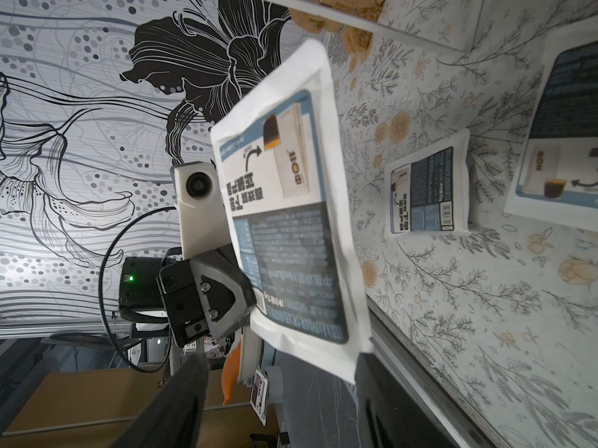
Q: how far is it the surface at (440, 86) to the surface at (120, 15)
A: Straight line: 681 millimetres.
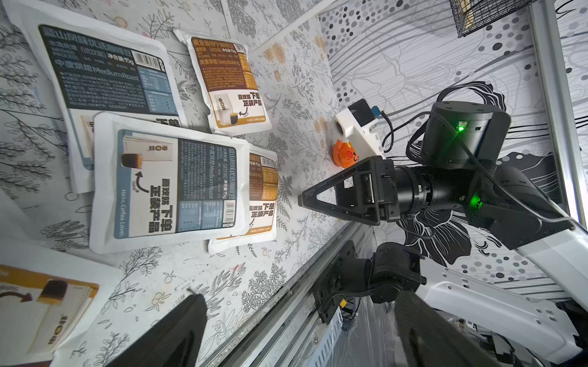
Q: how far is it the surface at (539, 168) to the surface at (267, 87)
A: Straight line: 636 millimetres.
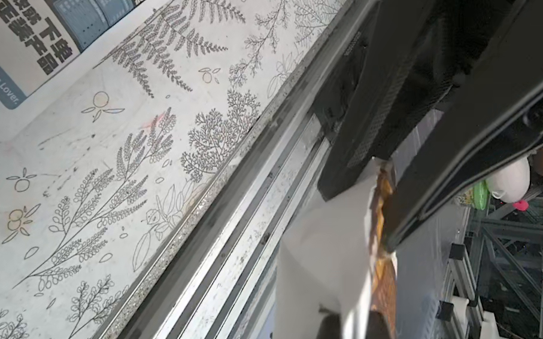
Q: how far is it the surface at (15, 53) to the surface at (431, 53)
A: Straight line: 181 millimetres.
